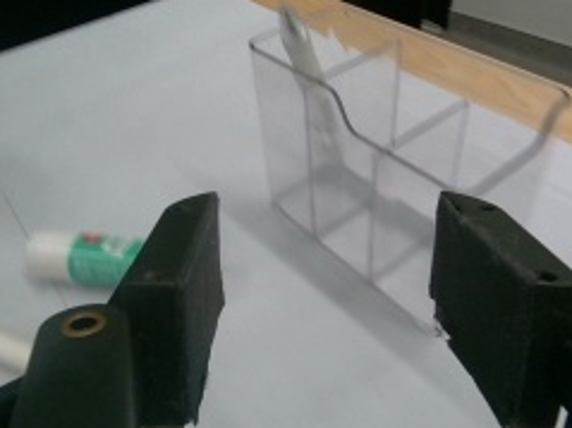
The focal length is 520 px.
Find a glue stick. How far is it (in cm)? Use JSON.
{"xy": [87, 259], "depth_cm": 25.6}
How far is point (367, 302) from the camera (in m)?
0.25
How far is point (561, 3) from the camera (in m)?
1.54
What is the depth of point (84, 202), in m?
0.33
